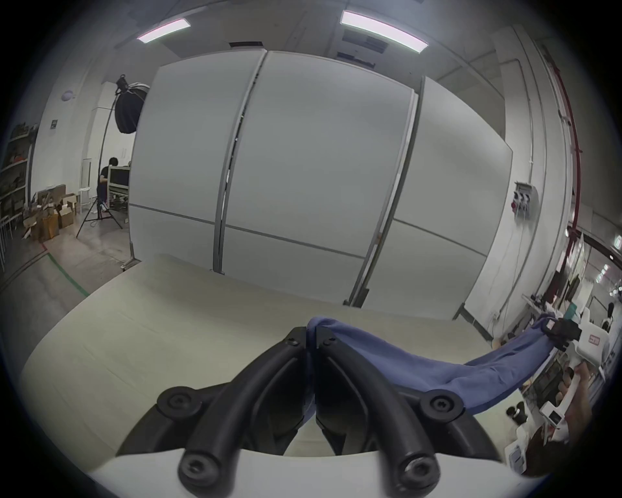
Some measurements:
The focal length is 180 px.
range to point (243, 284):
787 mm
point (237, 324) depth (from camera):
560 mm
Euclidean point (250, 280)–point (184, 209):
679 mm
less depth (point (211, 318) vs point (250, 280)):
point (211, 318)
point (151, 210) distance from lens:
1028 mm
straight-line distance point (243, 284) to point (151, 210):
1032 mm
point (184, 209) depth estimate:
1038 mm
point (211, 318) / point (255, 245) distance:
652 mm
